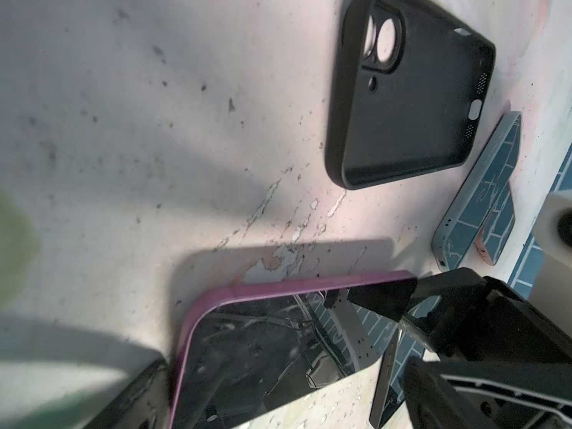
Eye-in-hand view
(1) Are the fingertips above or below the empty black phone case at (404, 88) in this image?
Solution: Below
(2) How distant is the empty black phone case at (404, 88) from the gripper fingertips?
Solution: Roughly 13.6 centimeters
